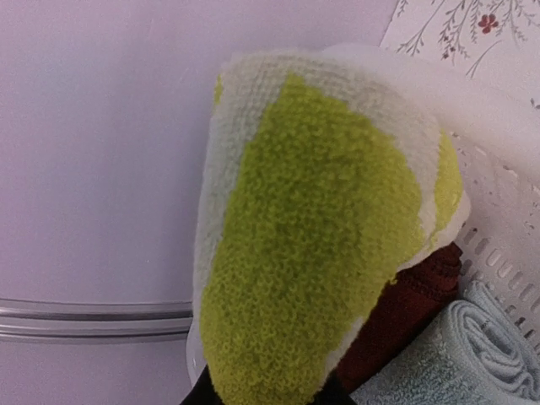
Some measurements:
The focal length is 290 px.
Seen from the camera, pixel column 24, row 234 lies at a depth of 17.1cm.
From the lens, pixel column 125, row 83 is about 15.2cm away.
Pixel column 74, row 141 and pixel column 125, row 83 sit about 5.1cm from each other.
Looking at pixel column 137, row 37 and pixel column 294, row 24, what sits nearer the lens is pixel column 137, row 37.
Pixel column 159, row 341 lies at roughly 27.1cm from the camera.
